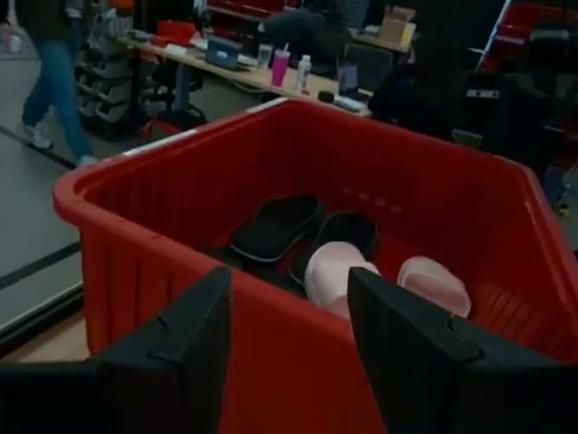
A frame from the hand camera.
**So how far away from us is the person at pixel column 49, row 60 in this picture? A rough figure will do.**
Roughly 228 cm.

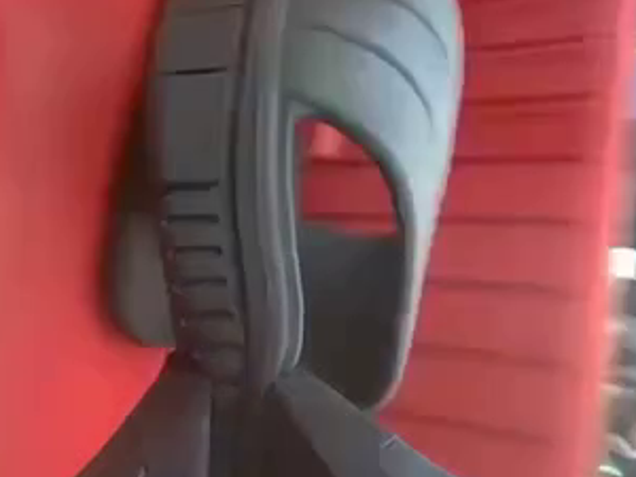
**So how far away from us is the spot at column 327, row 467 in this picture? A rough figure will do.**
Roughly 7 cm.

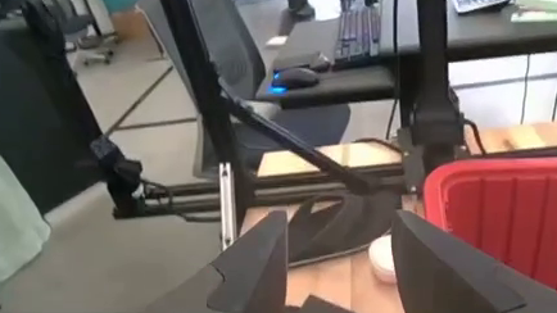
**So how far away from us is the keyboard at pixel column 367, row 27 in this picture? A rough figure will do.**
Roughly 122 cm.

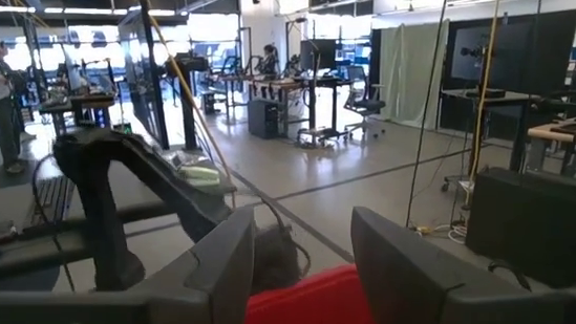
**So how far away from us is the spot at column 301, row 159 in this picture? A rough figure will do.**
Roughly 426 cm.

